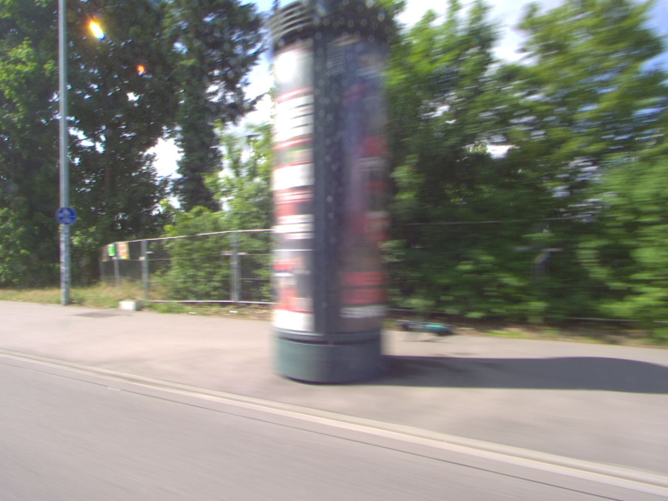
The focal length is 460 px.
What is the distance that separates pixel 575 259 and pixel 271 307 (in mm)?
6680

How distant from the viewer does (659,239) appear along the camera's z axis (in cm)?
768

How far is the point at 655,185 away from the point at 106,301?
14.0 metres

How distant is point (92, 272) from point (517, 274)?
58.4 ft

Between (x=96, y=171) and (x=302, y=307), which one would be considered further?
(x=96, y=171)

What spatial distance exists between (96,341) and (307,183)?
5.49 m

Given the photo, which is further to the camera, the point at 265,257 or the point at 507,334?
the point at 265,257

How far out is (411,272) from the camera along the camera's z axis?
9914 millimetres

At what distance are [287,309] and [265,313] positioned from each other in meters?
5.73

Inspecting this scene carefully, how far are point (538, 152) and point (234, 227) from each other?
7849 millimetres

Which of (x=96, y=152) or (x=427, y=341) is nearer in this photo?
(x=427, y=341)

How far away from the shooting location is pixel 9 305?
14.3m

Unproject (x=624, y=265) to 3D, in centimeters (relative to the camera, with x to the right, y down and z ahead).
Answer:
(514, 25, 862)

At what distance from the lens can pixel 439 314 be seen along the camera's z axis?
9.63 meters

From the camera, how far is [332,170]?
5.39 metres

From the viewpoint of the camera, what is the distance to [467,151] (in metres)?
10.4

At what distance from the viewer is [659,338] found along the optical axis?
7.79 meters

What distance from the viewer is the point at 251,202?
41.8 ft

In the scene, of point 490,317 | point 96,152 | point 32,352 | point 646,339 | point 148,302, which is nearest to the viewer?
point 32,352

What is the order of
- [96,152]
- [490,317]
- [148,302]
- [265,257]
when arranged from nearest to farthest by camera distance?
[490,317] → [265,257] → [148,302] → [96,152]

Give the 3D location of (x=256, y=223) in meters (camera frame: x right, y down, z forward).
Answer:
(-2.39, -0.80, 13.86)

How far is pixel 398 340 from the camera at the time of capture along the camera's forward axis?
8.29 metres

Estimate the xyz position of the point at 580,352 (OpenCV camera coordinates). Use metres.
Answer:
(3.75, 1.50, 7.33)
